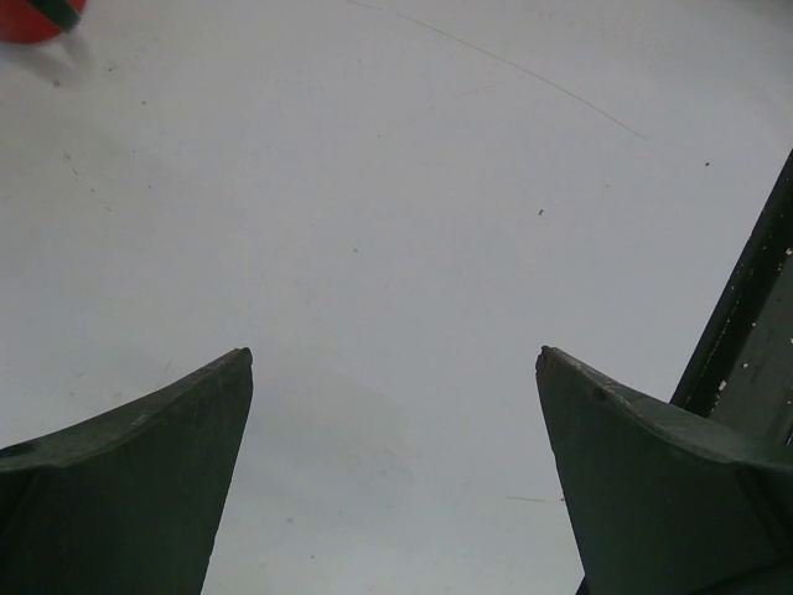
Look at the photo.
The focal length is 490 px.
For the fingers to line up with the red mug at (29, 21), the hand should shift 21.3 cm left.
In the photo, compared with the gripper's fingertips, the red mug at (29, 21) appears higher.
